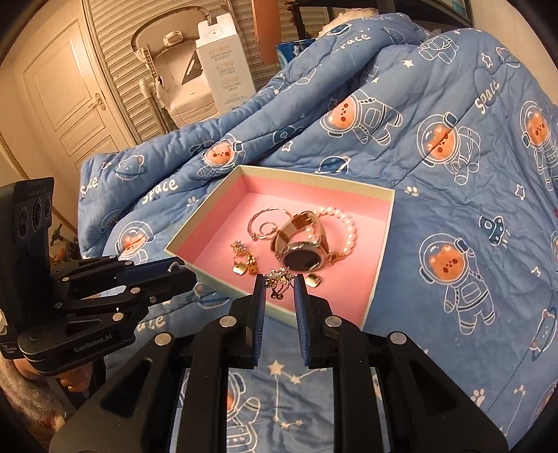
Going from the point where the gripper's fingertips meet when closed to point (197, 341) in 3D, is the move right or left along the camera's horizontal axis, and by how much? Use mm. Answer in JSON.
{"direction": "left", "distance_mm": 31}

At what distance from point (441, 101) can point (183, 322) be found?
40.8cm

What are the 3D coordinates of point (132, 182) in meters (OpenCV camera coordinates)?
(-0.241, -0.070, 0.290)

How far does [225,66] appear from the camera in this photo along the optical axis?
0.43 metres

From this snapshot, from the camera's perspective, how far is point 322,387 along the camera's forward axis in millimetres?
134

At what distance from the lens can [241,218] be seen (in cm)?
27.8

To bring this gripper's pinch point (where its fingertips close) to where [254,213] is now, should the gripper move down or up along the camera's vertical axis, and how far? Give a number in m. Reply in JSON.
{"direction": "up", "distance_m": 0.051}

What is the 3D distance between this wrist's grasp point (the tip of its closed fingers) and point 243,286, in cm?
9.6

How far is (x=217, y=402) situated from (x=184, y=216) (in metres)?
0.29

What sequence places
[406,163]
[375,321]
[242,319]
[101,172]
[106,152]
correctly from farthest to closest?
[106,152], [101,172], [406,163], [375,321], [242,319]

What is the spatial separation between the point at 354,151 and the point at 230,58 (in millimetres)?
411

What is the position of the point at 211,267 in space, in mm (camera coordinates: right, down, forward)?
(-77, 49, 236)

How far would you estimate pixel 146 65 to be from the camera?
794 mm

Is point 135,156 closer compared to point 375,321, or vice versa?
point 375,321

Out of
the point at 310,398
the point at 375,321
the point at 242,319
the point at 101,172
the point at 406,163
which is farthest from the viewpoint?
the point at 101,172

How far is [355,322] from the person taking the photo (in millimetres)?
166

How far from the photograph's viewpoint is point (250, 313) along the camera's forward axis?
0.282ft

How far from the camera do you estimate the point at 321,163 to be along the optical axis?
0.31 m

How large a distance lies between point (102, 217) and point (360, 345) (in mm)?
401

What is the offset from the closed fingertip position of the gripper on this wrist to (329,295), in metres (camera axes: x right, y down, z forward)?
(0.046, 0.030, 0.060)

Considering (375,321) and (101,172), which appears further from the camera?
(101,172)

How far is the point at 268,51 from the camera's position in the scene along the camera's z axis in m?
0.55

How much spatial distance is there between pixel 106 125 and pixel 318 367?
7.482ft

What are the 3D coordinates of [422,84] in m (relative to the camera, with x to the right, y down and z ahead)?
(0.184, -0.180, 0.182)

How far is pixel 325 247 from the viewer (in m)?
0.20

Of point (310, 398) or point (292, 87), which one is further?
point (292, 87)

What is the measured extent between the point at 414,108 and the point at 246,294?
0.967 ft
